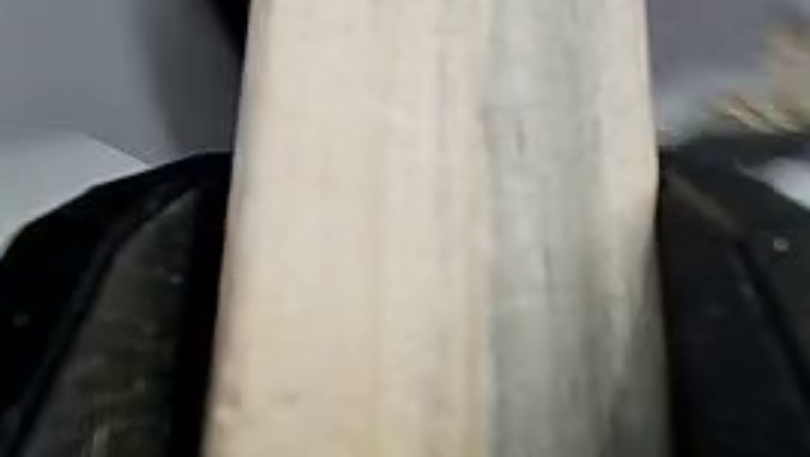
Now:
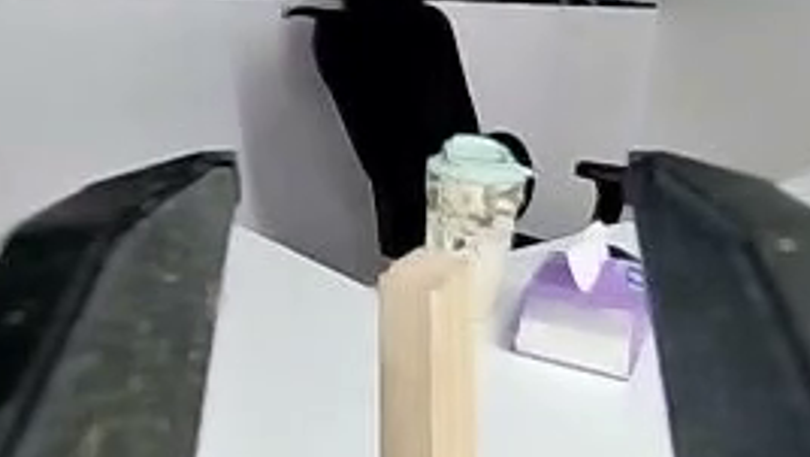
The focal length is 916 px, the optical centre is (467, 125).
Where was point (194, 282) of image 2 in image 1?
on the gripper
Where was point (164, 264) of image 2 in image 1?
on the gripper
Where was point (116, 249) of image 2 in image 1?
on the gripper
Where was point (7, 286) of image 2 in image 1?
on the gripper
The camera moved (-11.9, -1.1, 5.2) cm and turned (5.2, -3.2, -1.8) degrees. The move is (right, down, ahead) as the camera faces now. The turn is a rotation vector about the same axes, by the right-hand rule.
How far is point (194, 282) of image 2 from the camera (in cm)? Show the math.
Match in image 1: it moves with the camera, so can't triangulate
Estimated depth ≈ 8.8 cm
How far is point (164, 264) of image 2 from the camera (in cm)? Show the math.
Match in image 1: it moves with the camera, so can't triangulate
Estimated depth ≈ 8.1 cm
